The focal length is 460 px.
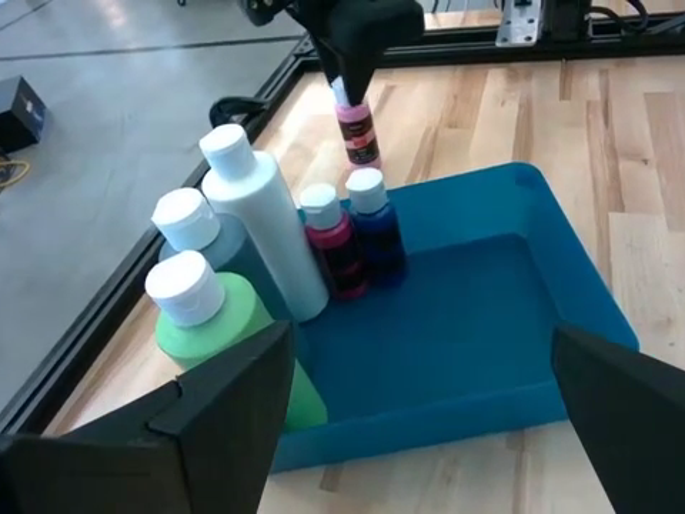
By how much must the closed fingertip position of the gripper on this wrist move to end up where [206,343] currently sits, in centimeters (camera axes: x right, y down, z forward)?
(-7.9, 1.8, 10.2)

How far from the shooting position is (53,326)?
180.5cm

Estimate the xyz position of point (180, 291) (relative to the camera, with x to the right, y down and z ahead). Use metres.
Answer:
(-0.066, 0.014, 0.197)

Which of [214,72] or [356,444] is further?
[214,72]

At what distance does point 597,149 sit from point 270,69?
2.762 metres

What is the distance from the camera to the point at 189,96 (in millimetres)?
2873

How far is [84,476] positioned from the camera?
1.78 inches

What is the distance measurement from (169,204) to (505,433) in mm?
236

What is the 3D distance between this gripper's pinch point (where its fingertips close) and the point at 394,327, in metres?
0.249

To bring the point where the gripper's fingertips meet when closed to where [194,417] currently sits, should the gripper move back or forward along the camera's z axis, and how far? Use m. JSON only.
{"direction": "back", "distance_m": 0.043}

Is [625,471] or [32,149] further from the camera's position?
[32,149]

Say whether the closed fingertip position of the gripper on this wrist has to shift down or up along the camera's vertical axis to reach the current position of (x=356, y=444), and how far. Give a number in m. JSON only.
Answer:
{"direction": "down", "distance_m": 0.090}

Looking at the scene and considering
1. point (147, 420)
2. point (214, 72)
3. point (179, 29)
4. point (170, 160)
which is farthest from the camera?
point (179, 29)

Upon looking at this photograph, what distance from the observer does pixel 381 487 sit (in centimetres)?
27.8

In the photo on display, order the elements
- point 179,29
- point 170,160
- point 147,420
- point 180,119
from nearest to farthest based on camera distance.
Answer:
point 147,420
point 170,160
point 180,119
point 179,29

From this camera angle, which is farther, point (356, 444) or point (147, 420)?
point (356, 444)

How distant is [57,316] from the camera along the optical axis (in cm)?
183.5

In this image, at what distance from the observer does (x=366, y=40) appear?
320 millimetres

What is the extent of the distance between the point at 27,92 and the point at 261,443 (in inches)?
146.76

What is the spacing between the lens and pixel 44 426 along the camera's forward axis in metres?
0.372

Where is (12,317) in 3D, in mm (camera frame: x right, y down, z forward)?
(-1276, 236, 1891)

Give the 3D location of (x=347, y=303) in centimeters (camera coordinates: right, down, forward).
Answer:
(0.5, 3.8, 38.2)

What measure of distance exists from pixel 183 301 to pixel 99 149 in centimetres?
284.5

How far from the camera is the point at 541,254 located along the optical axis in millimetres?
350

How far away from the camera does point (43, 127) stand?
303.0 cm

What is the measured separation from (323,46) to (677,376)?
43.0 centimetres

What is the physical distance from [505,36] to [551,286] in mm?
401
